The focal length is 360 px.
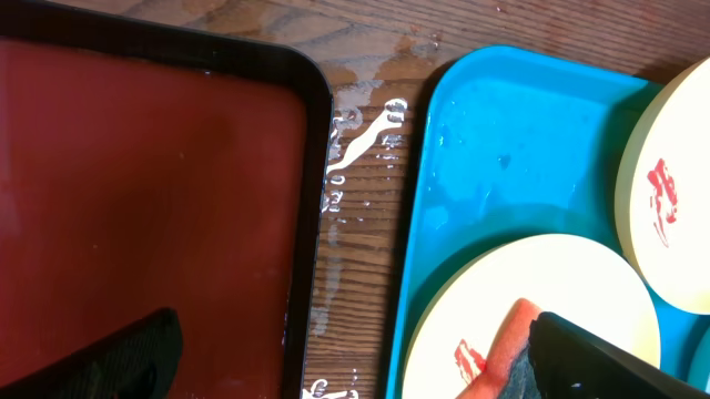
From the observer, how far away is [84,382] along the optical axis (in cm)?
6.2

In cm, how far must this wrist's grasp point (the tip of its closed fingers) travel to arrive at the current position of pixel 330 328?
12.7

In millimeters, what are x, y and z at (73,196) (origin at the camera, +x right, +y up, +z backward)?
(-138, 2, -173)

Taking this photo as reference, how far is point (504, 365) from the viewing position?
22.3cm

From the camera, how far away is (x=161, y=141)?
0.18 meters

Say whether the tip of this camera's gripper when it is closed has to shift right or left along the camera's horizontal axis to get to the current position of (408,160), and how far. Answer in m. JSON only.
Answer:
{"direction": "right", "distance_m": 0.032}

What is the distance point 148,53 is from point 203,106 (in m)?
0.03

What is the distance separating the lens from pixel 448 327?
0.22 m

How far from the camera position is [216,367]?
197 mm

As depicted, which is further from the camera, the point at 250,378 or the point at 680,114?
the point at 680,114

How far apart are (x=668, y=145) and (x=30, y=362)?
394mm

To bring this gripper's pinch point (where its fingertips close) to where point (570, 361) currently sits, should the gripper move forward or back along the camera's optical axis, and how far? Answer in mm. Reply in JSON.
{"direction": "back", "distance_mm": 18}

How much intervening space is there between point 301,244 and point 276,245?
0.01m

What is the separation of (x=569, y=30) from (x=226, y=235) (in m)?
0.25

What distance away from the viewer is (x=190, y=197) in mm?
186

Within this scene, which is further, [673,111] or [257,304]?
[673,111]

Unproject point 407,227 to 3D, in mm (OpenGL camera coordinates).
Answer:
(31, -17, -220)

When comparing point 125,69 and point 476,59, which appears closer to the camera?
point 125,69

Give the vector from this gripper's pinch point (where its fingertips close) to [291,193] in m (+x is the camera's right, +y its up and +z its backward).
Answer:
(-0.035, 0.038, -0.103)

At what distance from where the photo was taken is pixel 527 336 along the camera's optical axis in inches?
8.75

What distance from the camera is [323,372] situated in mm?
216

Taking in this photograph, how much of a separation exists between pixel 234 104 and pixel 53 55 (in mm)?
81

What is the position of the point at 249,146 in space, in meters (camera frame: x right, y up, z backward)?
(-0.057, 0.028, -0.191)

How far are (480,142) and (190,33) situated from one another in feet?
0.55

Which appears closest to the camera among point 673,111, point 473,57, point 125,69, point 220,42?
point 220,42

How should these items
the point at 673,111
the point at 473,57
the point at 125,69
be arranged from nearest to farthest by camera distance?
the point at 125,69
the point at 473,57
the point at 673,111

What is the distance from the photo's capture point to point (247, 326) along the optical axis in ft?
0.65
